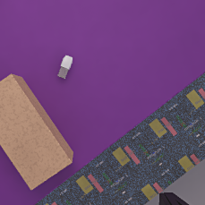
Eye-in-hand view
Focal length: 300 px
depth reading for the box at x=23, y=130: 14.7 in
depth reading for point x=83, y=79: 17.7 in
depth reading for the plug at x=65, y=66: 17.0 in
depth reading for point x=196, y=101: 42.8 in
